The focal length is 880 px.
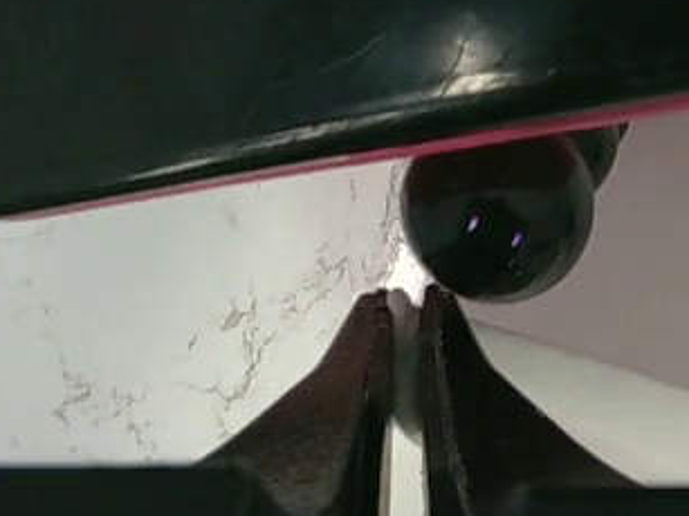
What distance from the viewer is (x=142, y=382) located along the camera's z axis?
36.8cm

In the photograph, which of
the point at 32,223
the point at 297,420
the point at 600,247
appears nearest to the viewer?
the point at 297,420

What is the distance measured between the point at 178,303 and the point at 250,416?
0.05m

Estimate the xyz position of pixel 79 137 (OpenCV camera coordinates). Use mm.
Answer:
(-37, -17, 125)

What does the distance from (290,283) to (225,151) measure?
8.45 inches

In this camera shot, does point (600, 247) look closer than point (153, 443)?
Yes

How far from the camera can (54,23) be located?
12.1cm

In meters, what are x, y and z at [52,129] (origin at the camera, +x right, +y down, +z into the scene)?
(-0.041, -0.018, 0.126)

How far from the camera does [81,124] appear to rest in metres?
0.12

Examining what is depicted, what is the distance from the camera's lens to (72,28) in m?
0.12

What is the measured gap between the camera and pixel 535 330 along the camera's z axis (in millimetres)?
302

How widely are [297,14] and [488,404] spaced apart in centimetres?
5.2

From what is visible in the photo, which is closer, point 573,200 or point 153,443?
point 573,200

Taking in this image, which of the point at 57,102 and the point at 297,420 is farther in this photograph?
the point at 57,102

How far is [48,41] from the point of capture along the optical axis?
12.3 centimetres

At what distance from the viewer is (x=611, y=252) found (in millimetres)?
285

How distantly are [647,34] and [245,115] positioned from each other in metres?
0.05

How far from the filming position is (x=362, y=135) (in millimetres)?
111

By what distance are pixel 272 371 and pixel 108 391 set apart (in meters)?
0.08

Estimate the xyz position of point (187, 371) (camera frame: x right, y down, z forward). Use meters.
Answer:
(-0.062, 0.045, 0.359)

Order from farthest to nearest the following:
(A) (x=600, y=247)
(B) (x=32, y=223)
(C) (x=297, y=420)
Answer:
(B) (x=32, y=223) > (A) (x=600, y=247) > (C) (x=297, y=420)

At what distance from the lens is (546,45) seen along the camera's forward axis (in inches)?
3.89
